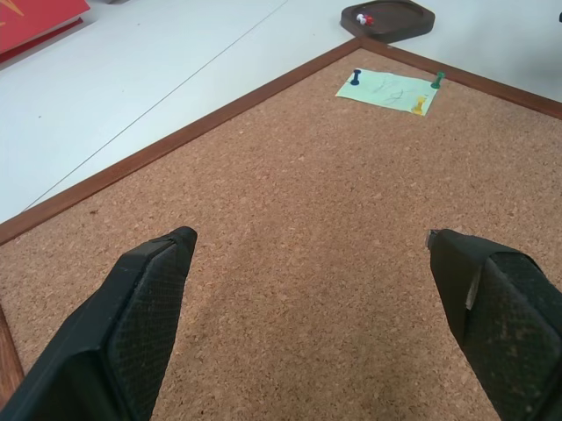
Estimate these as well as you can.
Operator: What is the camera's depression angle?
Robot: About 49 deg.
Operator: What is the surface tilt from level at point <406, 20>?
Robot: About 4 deg.
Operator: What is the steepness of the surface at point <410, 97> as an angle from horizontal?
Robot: About 1 deg.
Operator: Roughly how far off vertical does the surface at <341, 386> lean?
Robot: About 89 deg.
